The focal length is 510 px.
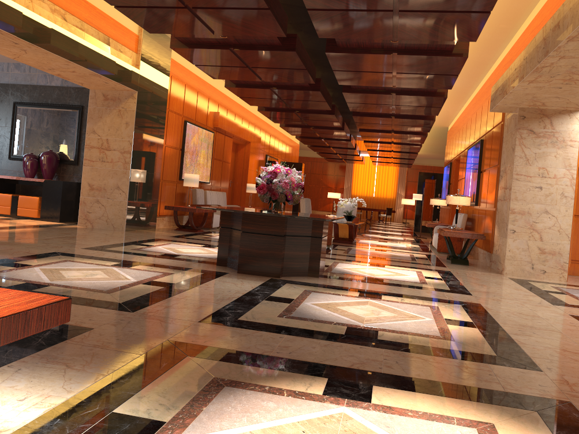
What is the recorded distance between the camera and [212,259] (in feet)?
23.0

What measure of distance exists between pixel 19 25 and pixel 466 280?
7012 mm

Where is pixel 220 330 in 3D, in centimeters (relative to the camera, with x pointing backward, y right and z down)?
(-352, -47, 77)

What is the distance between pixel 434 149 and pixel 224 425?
26391 millimetres

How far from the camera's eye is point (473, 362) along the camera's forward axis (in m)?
3.30

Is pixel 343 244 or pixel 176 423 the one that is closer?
pixel 176 423

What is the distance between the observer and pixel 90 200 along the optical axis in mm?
10110

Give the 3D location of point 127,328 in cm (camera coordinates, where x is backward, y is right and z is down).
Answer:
(-336, -105, 73)

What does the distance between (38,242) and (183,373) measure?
5.52 m

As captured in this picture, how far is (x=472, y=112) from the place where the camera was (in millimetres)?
13288

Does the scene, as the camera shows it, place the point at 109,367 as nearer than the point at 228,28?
Yes

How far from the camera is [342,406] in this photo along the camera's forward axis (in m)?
2.42

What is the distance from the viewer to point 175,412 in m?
2.18

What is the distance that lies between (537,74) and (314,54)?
584 cm

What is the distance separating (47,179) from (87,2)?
4049mm

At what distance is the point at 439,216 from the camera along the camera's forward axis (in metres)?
19.5

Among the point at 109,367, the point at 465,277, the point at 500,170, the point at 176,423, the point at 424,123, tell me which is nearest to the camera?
the point at 176,423

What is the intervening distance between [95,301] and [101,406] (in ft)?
6.50

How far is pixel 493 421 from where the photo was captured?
2395 mm

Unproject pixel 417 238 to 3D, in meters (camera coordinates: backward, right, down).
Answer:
(-16.47, 4.09, 0.69)

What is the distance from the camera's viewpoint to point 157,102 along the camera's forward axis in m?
10.7

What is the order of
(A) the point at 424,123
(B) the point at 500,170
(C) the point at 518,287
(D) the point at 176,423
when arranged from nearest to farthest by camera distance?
(D) the point at 176,423 → (C) the point at 518,287 → (B) the point at 500,170 → (A) the point at 424,123

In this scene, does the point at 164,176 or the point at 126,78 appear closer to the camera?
the point at 126,78
